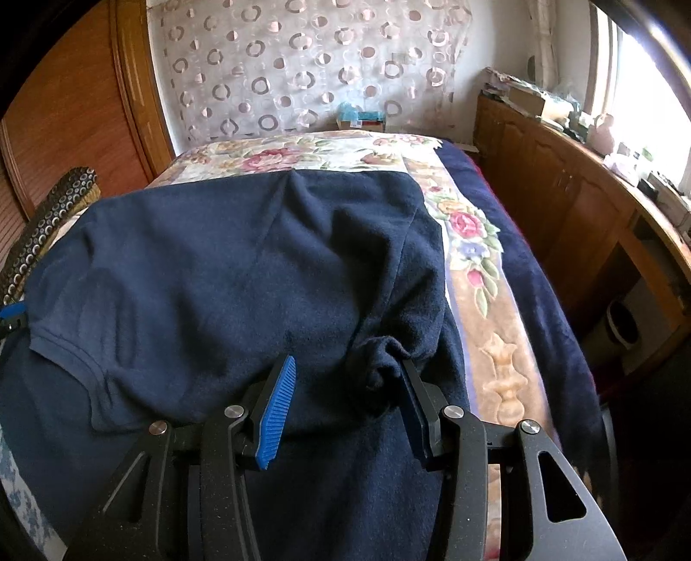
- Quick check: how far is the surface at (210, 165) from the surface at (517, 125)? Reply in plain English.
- Roughly 164.9cm in a straight line.
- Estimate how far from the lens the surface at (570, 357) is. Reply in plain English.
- It's 37.4cm away.
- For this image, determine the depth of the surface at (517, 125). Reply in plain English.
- The camera is 111.3cm from the surface at (517, 125).
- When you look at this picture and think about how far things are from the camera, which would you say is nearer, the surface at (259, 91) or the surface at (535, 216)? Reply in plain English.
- The surface at (535, 216) sits closer.
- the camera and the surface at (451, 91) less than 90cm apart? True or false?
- false
